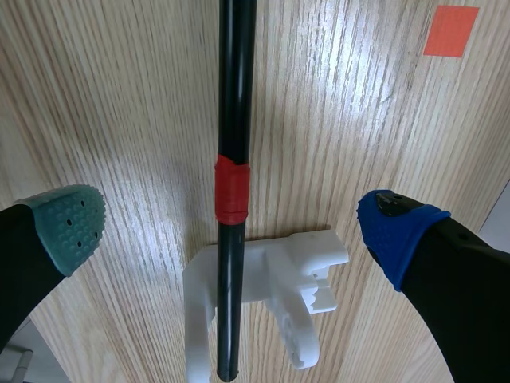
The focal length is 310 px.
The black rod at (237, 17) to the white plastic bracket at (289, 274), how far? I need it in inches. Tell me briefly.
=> It comes to 4.5in.
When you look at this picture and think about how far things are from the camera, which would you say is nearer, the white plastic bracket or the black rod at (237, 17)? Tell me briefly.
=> It looks like the black rod is nearer.
